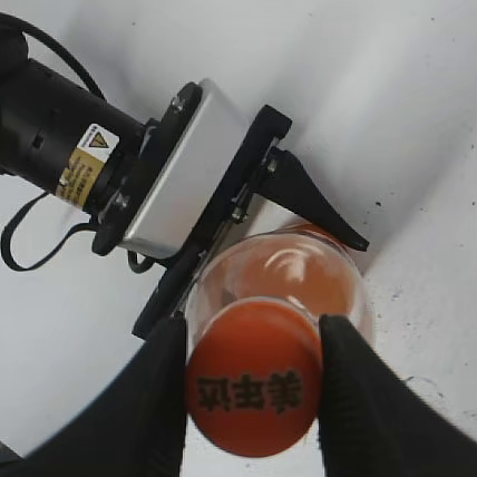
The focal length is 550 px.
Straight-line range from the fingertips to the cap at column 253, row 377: 1.8 centimeters.
